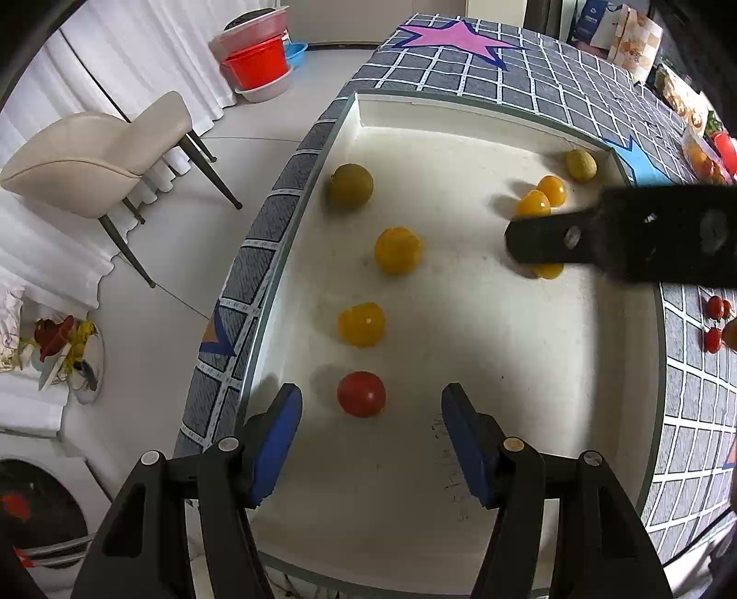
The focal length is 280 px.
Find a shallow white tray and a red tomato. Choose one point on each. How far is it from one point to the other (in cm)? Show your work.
Shallow white tray: at (372, 504), depth ≈ 11.7 cm
Red tomato: at (362, 394), depth ≈ 11.8 cm
Gap in the image plane ≈ 6.0 cm
Depth gap = 11.8 - 11.7 = 0.1 cm
Total distance = √(gap in the image plane² + depth gap²) = √(6.0² + 0.1²) = 6.0 cm
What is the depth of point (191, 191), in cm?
96.8
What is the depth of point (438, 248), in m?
0.152
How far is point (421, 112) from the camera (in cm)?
17.0
